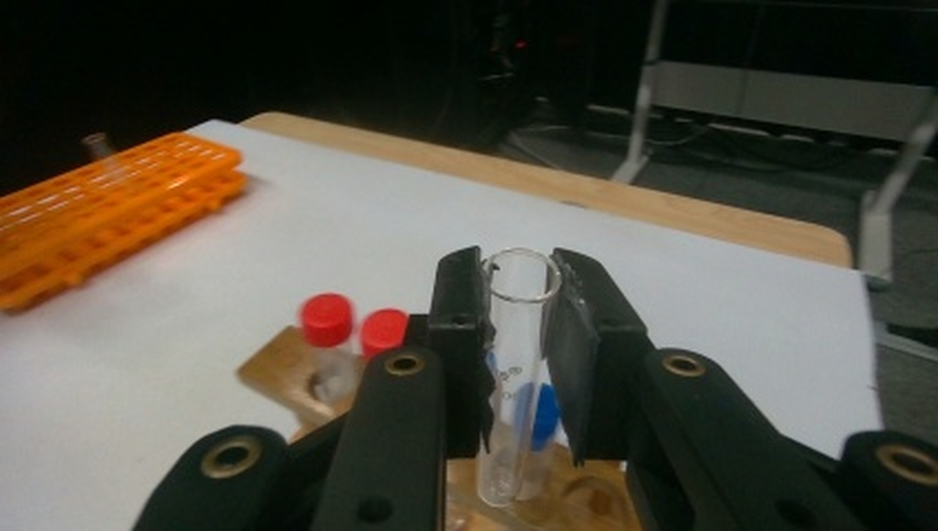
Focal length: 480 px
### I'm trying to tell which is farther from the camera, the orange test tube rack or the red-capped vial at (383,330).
the orange test tube rack

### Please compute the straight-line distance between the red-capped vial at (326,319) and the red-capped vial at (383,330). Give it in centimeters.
2.4 centimeters

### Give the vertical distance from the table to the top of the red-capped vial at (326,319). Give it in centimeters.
13.2 centimeters

